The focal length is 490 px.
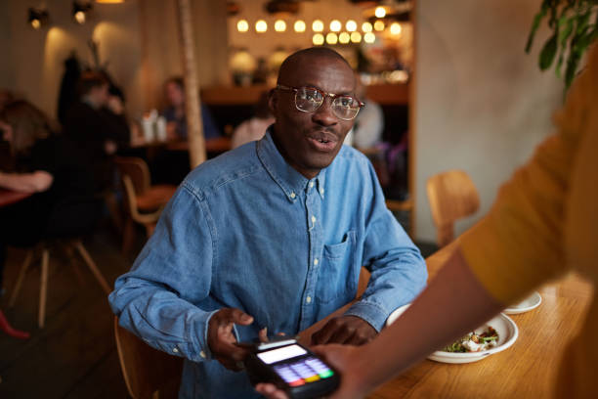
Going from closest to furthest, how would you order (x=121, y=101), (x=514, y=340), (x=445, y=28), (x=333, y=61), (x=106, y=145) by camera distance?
(x=514, y=340) < (x=333, y=61) < (x=445, y=28) < (x=106, y=145) < (x=121, y=101)

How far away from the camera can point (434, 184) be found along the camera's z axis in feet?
8.25

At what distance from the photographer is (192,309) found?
1.03 metres

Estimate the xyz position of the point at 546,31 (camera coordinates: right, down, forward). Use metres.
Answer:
(1.78, -1.21, 3.52)

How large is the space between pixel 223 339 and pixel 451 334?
49 cm

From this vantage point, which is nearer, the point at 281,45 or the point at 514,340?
the point at 514,340

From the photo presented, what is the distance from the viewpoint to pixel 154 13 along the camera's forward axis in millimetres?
7027

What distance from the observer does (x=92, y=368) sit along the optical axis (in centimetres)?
265

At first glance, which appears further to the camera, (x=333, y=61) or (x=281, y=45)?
(x=281, y=45)

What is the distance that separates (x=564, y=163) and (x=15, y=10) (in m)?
10.3

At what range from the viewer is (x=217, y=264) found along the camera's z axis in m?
1.24

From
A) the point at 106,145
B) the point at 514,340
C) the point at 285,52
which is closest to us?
the point at 514,340

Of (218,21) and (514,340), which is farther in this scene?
(218,21)

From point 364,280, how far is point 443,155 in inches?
115

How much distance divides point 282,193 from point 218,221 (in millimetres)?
179

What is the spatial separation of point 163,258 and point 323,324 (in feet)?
1.34

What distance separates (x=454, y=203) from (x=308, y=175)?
1562mm

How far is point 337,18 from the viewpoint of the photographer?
11.0 metres

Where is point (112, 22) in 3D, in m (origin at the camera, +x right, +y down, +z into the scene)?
(-2.82, -2.68, 7.41)

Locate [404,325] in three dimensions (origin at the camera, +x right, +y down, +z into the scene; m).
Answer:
(0.13, 0.15, 0.59)

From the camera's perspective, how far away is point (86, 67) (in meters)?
7.36

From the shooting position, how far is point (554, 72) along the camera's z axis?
140 inches

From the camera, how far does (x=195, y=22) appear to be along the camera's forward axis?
725 centimetres
